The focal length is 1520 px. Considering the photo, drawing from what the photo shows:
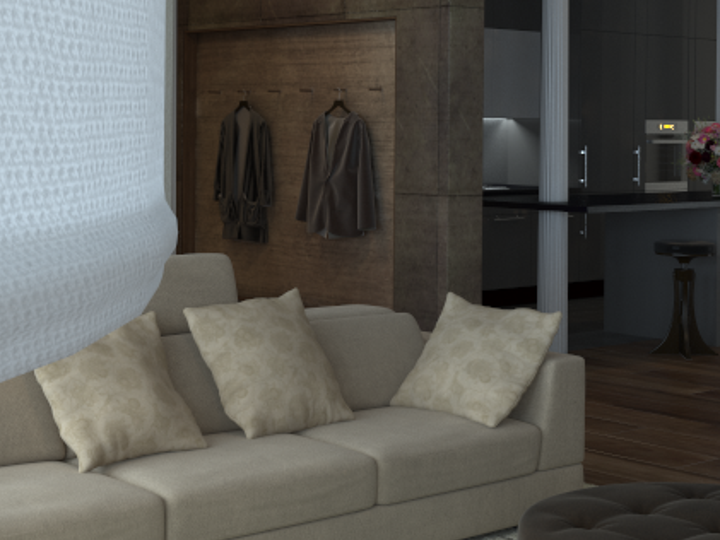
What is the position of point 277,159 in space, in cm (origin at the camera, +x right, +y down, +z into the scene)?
(-50, -67, 923)

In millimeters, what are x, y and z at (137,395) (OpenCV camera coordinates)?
(-666, 373, 4578)

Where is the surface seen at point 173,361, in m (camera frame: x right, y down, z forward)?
(-0.60, 0.29, 4.95)

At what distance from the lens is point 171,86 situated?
679cm

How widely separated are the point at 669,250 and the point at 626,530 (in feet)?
18.0

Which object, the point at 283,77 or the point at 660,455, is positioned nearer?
the point at 660,455

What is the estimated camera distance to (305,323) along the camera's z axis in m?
5.21

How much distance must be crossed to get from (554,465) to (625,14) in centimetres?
789

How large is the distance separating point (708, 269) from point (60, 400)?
624 cm

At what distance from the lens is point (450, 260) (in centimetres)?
809

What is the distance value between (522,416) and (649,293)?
5060 millimetres

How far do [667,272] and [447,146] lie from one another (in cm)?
269

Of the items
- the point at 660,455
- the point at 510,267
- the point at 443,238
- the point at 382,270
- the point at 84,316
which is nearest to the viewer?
the point at 84,316

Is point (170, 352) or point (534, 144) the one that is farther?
point (534, 144)

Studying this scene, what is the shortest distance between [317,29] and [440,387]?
4.02 m

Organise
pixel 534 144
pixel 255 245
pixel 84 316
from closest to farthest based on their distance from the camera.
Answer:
pixel 84 316, pixel 255 245, pixel 534 144

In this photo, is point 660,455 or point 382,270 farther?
point 382,270

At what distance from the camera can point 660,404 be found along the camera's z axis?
7806mm

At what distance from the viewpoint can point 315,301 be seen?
9.04 meters

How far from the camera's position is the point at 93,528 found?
406cm

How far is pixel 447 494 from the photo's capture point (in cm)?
499

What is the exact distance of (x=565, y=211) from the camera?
29.4 ft

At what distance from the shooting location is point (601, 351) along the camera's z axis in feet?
31.5
